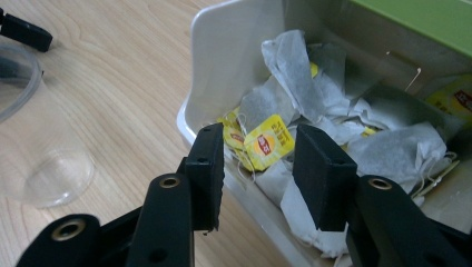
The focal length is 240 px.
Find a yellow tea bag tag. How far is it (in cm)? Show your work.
Location: (269, 141)
Edge pixels: (249, 155), (286, 129)
Apparent span = √((286 − 249)² + (155 − 129)²) = 45 px
True span ≈ 3.0 cm
Depth = focal length × true span / apparent span = 240 × 3.0 / 45 = 16.0 cm
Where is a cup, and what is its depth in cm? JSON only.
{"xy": [37, 181], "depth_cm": 15.3}
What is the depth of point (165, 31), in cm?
31.6
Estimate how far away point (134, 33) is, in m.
0.308
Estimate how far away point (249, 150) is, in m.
0.162
